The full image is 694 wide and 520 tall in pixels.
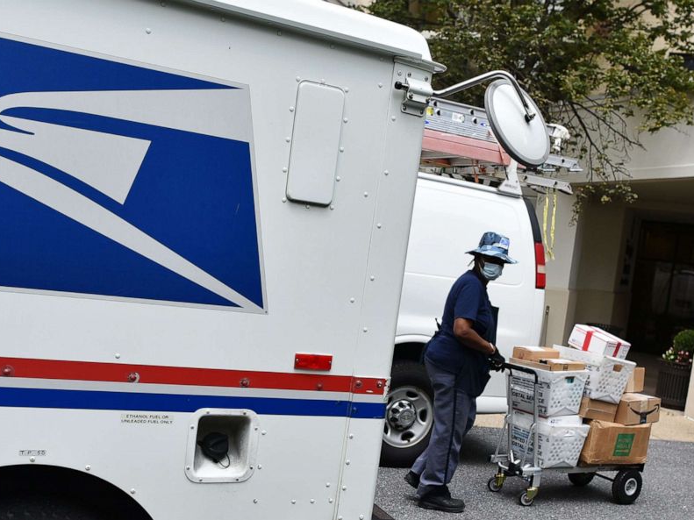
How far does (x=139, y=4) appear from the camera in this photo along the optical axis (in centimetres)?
292

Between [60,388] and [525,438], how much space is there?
4472 millimetres

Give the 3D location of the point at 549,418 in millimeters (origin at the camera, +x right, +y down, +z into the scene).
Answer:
(1521, 1193, 6454)

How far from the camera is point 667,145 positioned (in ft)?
41.0

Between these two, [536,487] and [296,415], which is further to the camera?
[536,487]

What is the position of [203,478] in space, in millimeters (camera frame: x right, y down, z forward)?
(-524, 801, 3116)

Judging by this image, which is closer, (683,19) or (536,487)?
(536,487)

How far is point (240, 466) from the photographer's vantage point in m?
3.19

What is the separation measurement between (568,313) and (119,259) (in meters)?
13.8

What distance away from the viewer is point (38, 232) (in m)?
2.79

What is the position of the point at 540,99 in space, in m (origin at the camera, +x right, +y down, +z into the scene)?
(2.83, -2.34, 12.54)

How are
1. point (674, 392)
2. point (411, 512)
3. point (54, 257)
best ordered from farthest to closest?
point (674, 392) → point (411, 512) → point (54, 257)

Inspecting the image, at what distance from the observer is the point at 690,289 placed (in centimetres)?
1953

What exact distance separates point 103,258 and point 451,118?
409 centimetres

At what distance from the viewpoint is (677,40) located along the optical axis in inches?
550

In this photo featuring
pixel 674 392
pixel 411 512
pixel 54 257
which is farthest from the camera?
pixel 674 392

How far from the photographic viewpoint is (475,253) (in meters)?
5.97

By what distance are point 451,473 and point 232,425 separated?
10.7 ft

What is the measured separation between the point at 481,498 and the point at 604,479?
4.62ft

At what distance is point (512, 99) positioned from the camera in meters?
3.80

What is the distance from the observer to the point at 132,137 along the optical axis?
2924mm

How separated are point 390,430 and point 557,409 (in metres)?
1.39

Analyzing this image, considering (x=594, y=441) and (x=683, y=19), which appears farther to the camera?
(x=683, y=19)
